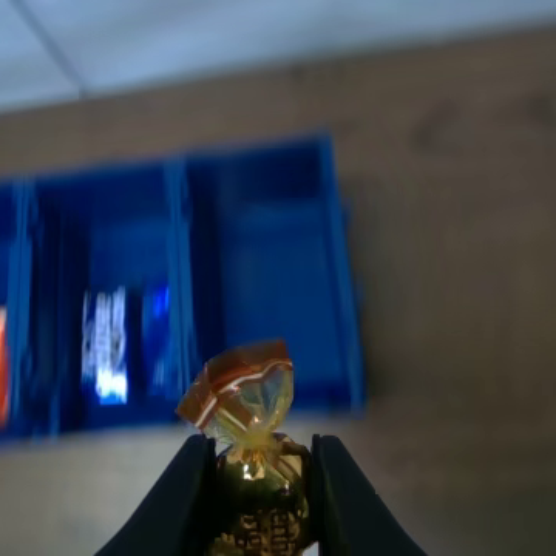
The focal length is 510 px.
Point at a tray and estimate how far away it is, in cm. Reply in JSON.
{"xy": [269, 264], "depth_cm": 37.4}
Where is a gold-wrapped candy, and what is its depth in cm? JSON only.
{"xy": [243, 405], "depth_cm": 8.0}
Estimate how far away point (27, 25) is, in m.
0.34
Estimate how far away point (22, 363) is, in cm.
28.9
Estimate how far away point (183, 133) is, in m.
0.42
